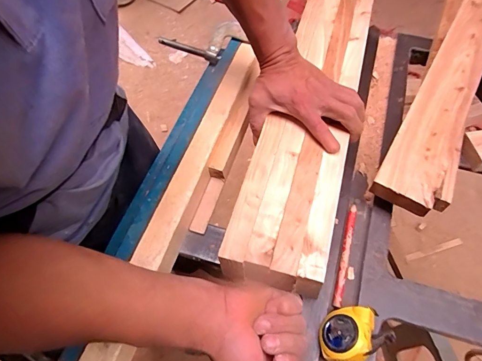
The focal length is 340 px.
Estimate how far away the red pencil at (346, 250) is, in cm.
45.1
